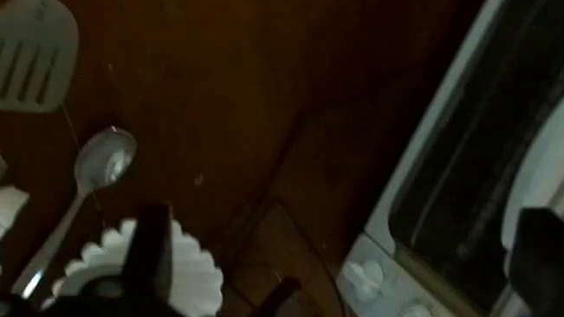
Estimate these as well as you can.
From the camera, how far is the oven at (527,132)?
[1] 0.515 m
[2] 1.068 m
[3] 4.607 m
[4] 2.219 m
1
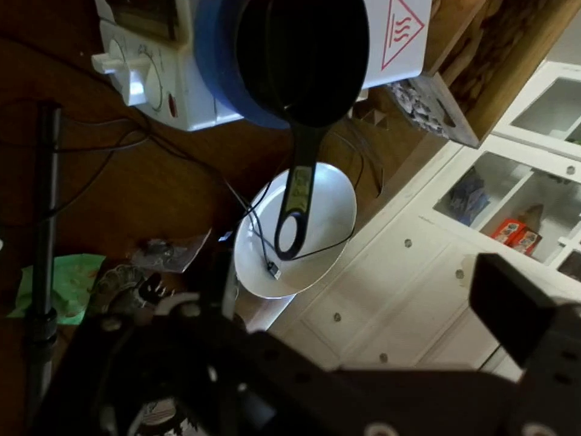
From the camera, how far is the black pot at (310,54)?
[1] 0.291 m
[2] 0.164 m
1
